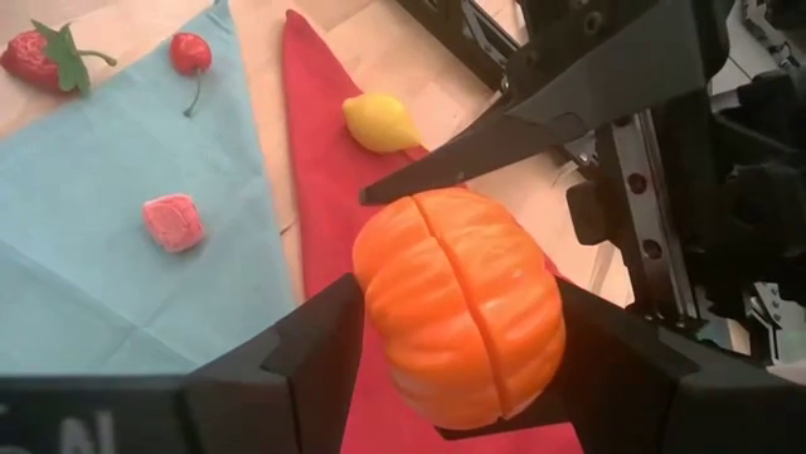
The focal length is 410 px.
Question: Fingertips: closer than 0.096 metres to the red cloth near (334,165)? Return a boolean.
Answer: false

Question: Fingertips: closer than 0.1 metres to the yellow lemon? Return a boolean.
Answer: false

